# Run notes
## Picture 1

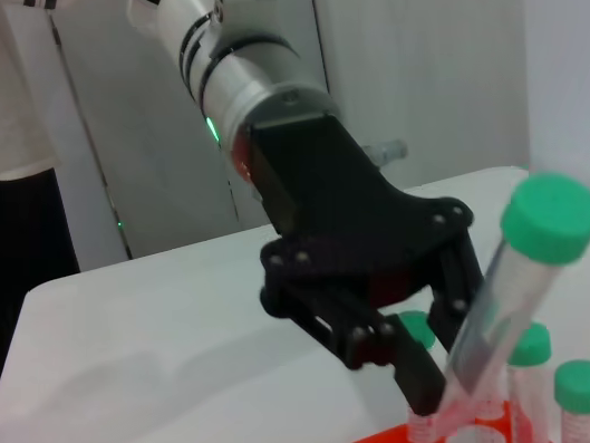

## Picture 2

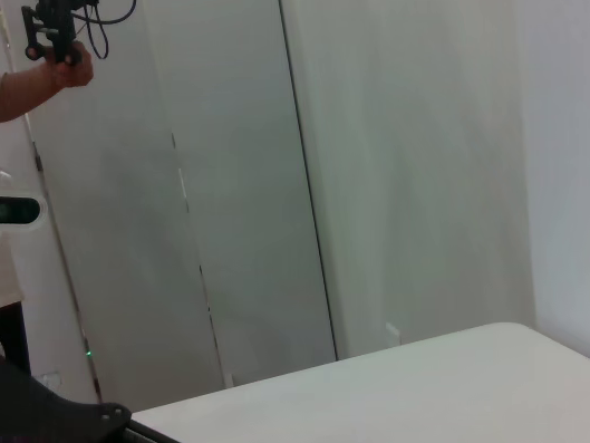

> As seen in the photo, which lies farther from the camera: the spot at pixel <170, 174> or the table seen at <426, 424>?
the spot at pixel <170, 174>
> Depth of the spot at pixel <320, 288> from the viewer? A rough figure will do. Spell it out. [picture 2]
eighty-one inches
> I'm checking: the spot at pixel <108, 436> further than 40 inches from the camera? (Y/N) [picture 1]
N
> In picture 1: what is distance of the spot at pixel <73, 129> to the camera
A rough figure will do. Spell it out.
eighty-five inches
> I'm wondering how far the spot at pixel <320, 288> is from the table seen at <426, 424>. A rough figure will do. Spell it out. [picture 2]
fifty-eight inches
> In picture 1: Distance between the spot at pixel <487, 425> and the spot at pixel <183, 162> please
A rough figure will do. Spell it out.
seventy-seven inches
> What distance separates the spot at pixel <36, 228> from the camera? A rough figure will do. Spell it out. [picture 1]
forty-nine inches
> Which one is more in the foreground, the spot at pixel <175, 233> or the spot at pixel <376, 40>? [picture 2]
the spot at pixel <376, 40>
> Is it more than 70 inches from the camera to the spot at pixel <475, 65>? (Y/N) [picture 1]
N
